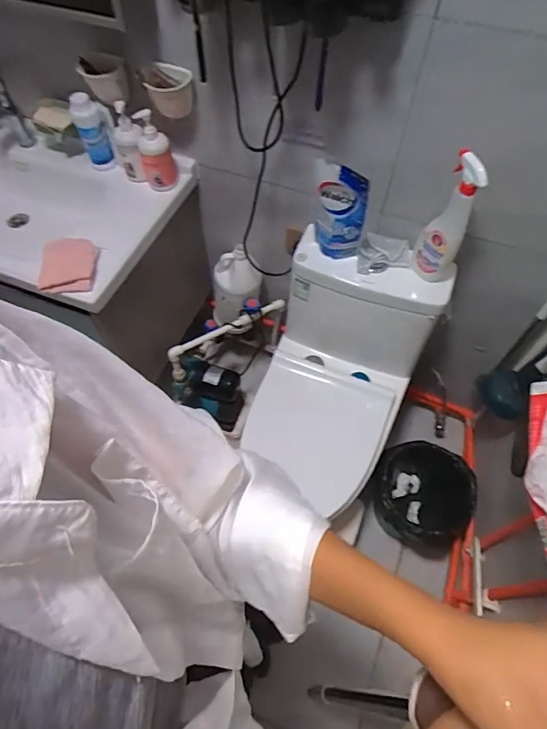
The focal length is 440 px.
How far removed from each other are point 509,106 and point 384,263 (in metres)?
0.387

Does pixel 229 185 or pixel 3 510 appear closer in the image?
pixel 3 510

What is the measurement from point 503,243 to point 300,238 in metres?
0.478

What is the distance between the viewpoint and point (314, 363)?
1301mm

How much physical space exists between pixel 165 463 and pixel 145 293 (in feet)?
4.227

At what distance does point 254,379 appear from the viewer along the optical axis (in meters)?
1.733

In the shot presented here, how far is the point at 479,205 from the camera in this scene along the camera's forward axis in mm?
963

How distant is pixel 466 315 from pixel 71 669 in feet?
4.154

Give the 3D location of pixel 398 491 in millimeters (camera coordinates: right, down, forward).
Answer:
(418, 424, 1456)

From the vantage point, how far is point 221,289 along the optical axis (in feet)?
4.379

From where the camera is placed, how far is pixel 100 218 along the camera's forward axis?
46.60 inches

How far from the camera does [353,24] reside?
69.8 centimetres

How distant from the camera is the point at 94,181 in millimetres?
1152

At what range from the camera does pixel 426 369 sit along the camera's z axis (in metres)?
1.481

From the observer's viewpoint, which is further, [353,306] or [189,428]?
[353,306]

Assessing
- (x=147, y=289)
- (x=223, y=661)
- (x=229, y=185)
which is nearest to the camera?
(x=223, y=661)

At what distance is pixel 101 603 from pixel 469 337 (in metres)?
1.318

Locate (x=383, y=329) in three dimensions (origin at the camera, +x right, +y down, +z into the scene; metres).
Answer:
(0.288, -0.092, 1.141)

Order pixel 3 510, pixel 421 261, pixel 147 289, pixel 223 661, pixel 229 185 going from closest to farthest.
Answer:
1. pixel 3 510
2. pixel 223 661
3. pixel 421 261
4. pixel 229 185
5. pixel 147 289

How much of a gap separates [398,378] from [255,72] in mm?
856

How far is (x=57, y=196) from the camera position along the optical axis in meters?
1.197

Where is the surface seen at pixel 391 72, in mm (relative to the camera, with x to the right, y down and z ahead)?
(225, -556, 830)

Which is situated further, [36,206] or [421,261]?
[36,206]
